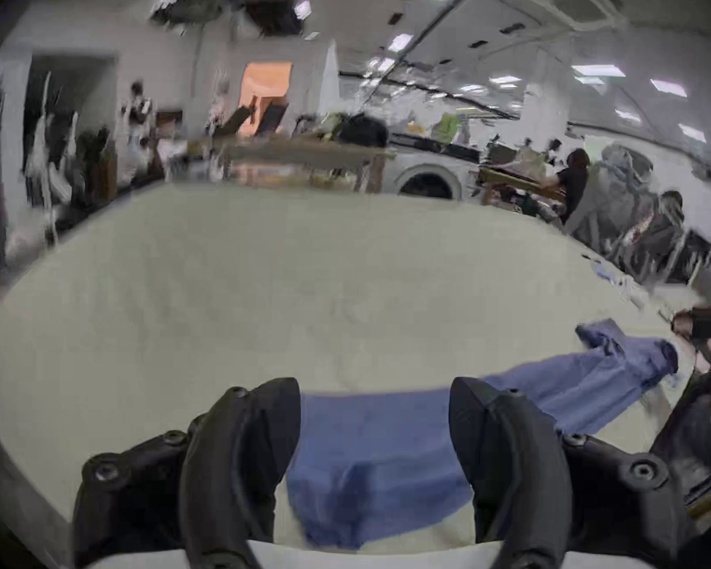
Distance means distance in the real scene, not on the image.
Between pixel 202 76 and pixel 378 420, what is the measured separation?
6.511m

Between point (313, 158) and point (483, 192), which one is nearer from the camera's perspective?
point (313, 158)

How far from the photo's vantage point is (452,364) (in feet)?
0.961

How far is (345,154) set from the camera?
1.068 meters

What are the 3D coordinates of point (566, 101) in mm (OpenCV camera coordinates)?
(5375, -4627, 3679)

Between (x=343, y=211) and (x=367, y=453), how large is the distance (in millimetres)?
669

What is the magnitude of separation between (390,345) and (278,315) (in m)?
0.155

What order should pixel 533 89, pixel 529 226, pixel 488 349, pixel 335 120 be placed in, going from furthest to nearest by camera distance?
pixel 533 89, pixel 335 120, pixel 529 226, pixel 488 349

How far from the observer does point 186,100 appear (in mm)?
3616

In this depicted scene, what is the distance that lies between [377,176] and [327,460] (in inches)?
53.19

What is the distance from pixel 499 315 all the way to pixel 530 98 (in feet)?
24.424

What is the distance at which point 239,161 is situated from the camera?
1069 mm

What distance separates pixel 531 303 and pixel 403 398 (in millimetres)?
355

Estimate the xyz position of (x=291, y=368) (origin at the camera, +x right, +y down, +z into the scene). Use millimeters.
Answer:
(-72, 94, 268)

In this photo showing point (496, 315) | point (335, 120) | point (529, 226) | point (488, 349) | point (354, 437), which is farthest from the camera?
point (335, 120)

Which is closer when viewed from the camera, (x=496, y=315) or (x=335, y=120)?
(x=496, y=315)

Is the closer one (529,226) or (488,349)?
(488,349)

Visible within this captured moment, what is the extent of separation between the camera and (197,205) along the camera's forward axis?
26.30 inches

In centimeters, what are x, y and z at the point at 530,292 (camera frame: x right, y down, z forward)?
(37.2, 2.1, 45.3)

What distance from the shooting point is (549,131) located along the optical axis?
4250 mm

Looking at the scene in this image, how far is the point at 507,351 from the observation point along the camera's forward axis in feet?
1.024

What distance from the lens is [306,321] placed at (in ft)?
1.088

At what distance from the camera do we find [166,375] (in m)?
0.225
